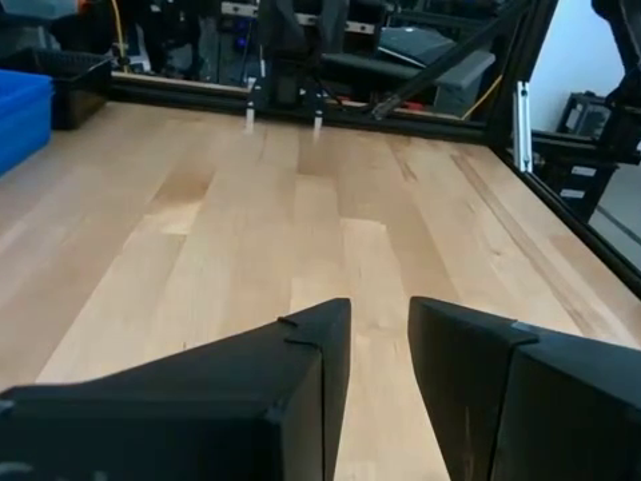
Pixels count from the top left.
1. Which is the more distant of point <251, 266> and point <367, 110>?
Point <367, 110>.
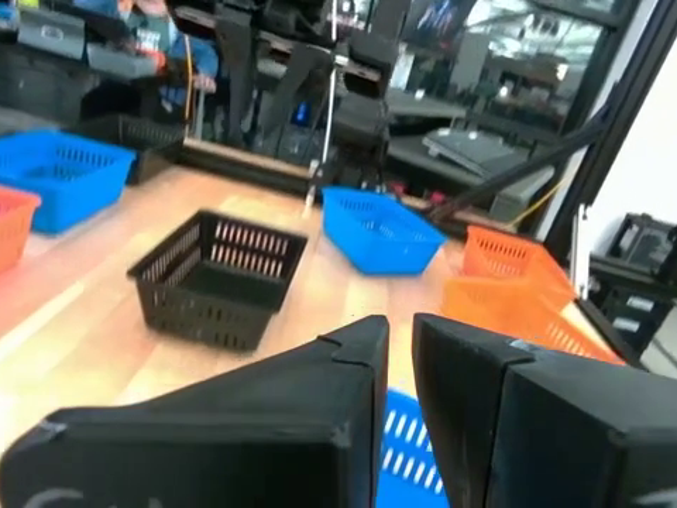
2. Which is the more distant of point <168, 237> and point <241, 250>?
Point <241, 250>.
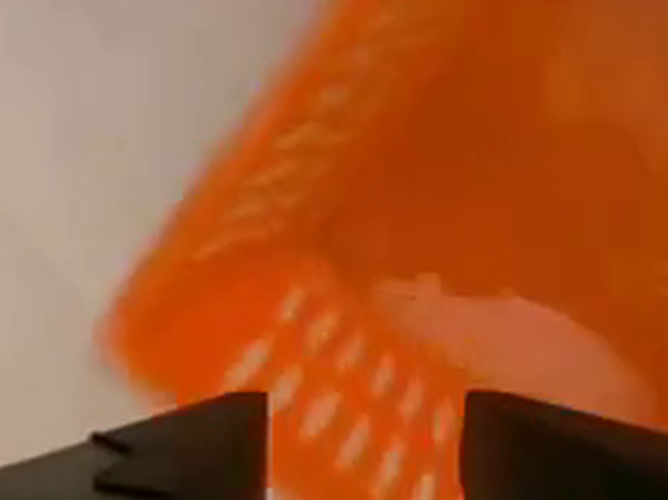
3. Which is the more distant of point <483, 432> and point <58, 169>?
Point <58, 169>.
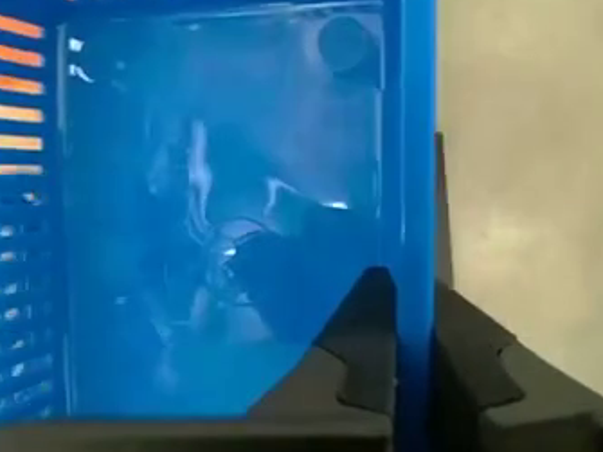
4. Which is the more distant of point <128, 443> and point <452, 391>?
Point <452, 391>.
